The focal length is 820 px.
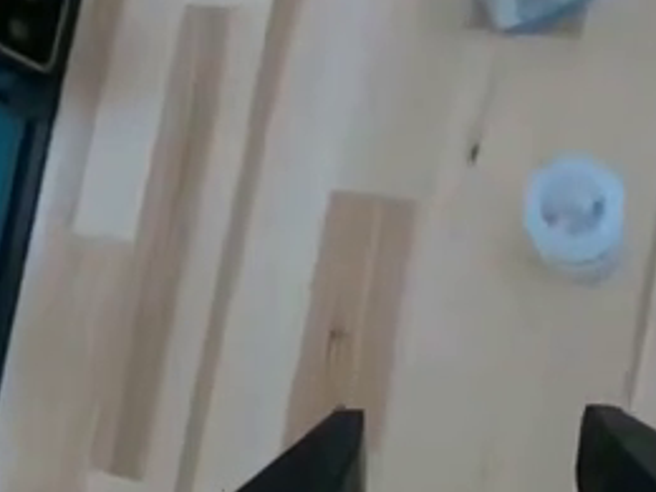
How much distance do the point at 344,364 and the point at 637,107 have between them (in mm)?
151

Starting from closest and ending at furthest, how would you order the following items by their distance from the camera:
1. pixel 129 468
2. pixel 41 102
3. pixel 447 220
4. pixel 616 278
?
pixel 616 278
pixel 447 220
pixel 129 468
pixel 41 102

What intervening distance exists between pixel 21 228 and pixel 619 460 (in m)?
0.352

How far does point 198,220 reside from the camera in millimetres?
364

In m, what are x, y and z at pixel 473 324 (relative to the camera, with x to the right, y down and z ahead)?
(0.057, 0.031, 0.317)

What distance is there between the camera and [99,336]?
37.1 centimetres

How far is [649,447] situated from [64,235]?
0.337 meters

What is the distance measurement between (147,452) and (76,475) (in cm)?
3.6

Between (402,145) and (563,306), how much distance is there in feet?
0.302

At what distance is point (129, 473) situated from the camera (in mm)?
356

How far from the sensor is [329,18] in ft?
1.173

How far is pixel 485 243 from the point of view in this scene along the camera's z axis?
0.320 meters

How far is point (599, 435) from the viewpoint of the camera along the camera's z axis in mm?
94

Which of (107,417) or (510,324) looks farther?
(107,417)

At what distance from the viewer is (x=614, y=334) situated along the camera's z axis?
29.8 cm

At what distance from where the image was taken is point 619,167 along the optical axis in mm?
308

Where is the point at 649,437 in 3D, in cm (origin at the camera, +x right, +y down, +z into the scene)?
(3.7, 2.2, 9.1)

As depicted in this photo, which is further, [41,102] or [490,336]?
[41,102]

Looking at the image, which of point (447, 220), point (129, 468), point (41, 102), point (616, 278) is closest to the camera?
point (616, 278)

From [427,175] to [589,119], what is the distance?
6.6 centimetres

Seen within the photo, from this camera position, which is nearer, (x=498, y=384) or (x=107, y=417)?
(x=498, y=384)

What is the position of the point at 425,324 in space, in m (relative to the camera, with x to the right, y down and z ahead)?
(0.039, 0.031, 0.323)

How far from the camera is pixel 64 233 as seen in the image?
0.386m
